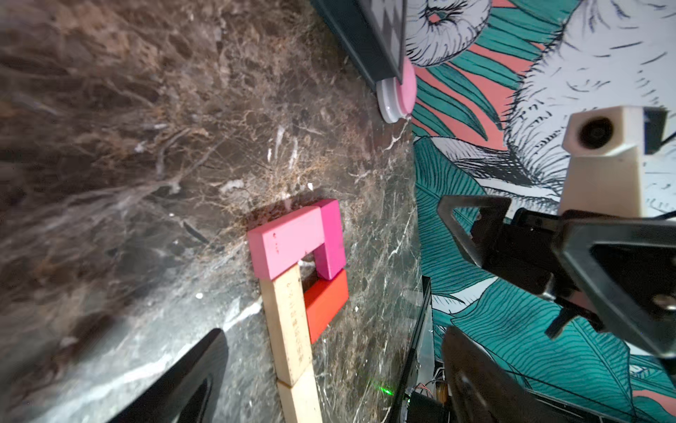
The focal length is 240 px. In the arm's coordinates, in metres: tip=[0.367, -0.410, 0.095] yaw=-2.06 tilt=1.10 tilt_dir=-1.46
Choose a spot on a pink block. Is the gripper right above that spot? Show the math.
Pink block: at (286, 241)
Where the gripper would land: (221, 306)
Gap right in the image ~ 0.034 m
Gap up in the image ~ 0.032 m
Image right, in the arm's axes = (cos(yaw), sin(yaw)) = (cos(-2.06), sin(-2.06)) = (-0.470, -0.883)
Image up, in the arm's axes = (-sin(yaw), cos(yaw)) = (0.883, -0.470)
Move = gap right * image right + gap up * image up = 0.034 * (-0.470, -0.883) + 0.032 * (0.883, -0.470) = (0.012, -0.045) m
Target = tip + move = (0.367, -0.410) + (0.012, -0.045) = (0.379, -0.455) m
Length of the move = sqrt(0.012**2 + (-0.045)**2) = 0.047 m
Lined up (within 0.02 m)? 0.047 >= 0.02, so no
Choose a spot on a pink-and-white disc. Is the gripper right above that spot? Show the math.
Pink-and-white disc: at (397, 96)
Where the gripper would land: (221, 306)
Gap right in the image ~ 0.224 m
Gap up in the image ~ 0.199 m
Image right, in the arm's axes = (cos(yaw), sin(yaw)) = (cos(-2.06), sin(-2.06)) = (-0.470, -0.883)
Image up, in the arm's axes = (-sin(yaw), cos(yaw)) = (0.883, -0.470)
Move = gap right * image right + gap up * image up = 0.224 * (-0.470, -0.883) + 0.199 * (0.883, -0.470) = (0.070, -0.291) m
Target = tip + move = (0.367, -0.410) + (0.070, -0.291) = (0.437, -0.701) m
Length of the move = sqrt(0.070**2 + (-0.291)**2) = 0.299 m
Lined up (within 0.02 m)? 0.299 >= 0.02, so no
